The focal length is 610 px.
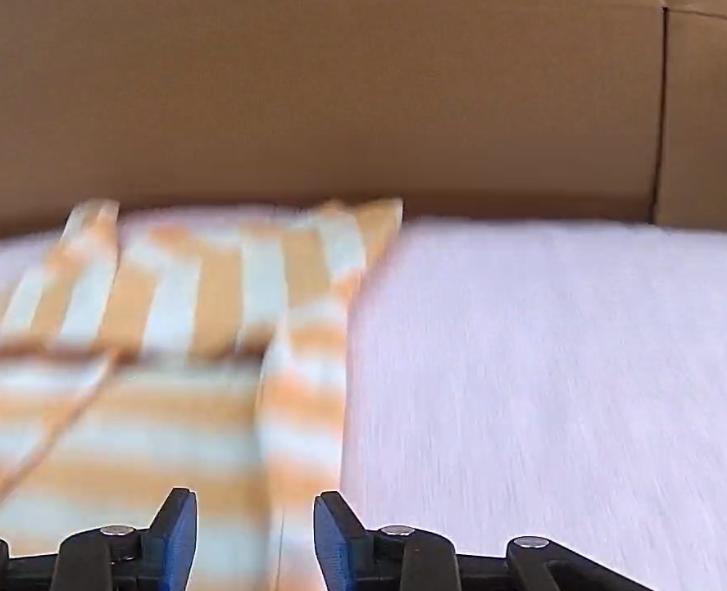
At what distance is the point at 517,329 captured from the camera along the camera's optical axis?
10.39 inches

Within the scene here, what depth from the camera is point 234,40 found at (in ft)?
1.284

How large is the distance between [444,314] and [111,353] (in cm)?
15.4

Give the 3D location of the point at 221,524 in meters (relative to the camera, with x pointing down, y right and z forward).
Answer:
(0.069, -0.042, 0.171)

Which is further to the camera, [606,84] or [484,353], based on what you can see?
[606,84]

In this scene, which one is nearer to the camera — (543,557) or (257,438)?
(543,557)

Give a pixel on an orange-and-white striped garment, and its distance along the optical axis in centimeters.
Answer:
[129,395], 23.4 centimeters

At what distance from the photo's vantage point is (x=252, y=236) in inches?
14.89

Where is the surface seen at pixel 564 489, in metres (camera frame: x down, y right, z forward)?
(0.058, 0.064, 0.175)

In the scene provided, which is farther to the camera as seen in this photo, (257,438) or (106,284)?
(106,284)

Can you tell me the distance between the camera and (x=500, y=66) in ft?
1.219

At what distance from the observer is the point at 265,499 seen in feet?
0.584

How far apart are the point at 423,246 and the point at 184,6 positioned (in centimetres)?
23.5

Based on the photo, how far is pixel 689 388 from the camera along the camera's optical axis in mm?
212

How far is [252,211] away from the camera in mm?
430

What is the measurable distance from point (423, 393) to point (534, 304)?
0.086 metres

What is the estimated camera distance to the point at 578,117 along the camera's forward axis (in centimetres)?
37.9

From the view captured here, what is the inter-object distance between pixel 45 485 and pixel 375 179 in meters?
0.311
